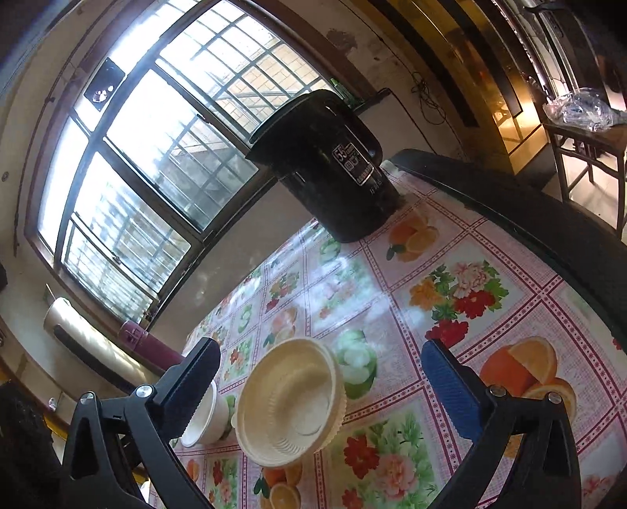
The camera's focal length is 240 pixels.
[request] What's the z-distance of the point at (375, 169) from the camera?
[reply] Roughly 35 centimetres.
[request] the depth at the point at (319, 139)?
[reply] Maybe 31 centimetres.
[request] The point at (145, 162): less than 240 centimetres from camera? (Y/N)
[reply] Y.
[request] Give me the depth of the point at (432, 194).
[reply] About 33 centimetres from the camera.
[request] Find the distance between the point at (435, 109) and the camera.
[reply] Looks like 99 centimetres.
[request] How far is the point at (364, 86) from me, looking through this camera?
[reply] Looks like 94 centimetres.
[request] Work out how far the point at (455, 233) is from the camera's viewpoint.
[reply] Maybe 25 centimetres.
